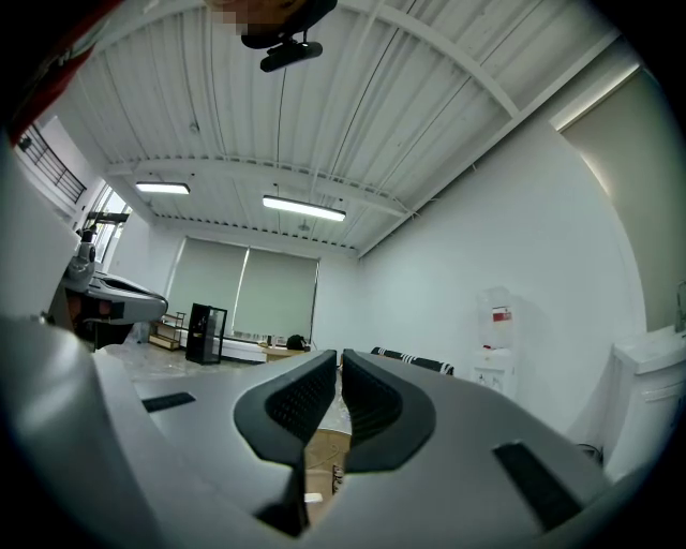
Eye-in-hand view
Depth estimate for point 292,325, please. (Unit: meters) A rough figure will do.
Roughly 3.38 m from the viewpoint.
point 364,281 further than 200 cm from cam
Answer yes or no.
Yes.
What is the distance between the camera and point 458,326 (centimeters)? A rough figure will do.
It's 141 cm away.
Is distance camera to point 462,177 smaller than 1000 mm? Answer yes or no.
No.
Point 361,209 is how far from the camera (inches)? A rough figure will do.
Point 361,209 sits about 101 in away.
